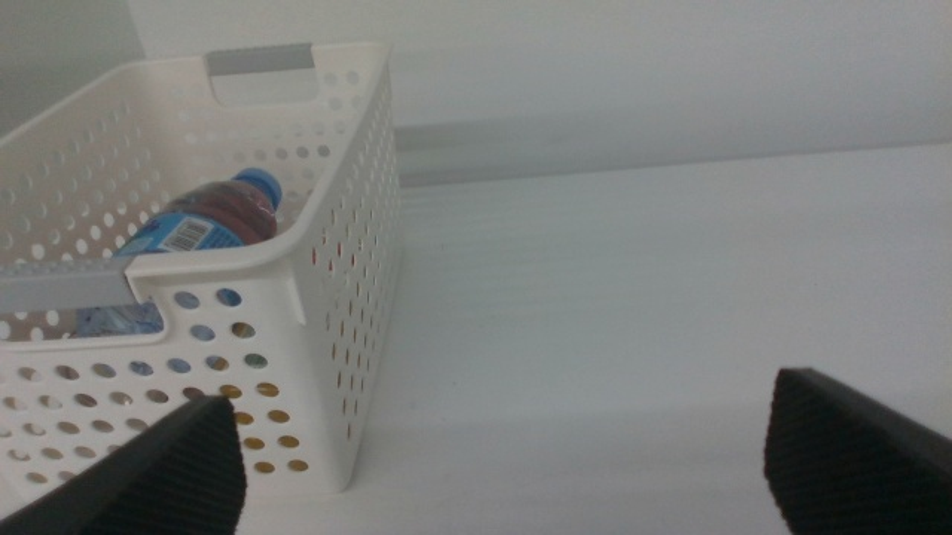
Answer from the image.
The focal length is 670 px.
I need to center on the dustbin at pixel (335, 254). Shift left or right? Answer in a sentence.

Relative to the end effector, the dustbin at pixel (335, 254) falls on the left.

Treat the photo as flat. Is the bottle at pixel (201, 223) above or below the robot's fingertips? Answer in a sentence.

In the photo, the bottle at pixel (201, 223) is above the robot's fingertips.

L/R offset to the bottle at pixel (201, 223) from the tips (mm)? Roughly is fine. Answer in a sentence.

Compared with the fingertips, the bottle at pixel (201, 223) sits off to the side by 134 millimeters to the left.

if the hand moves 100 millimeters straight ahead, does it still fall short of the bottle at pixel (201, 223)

yes

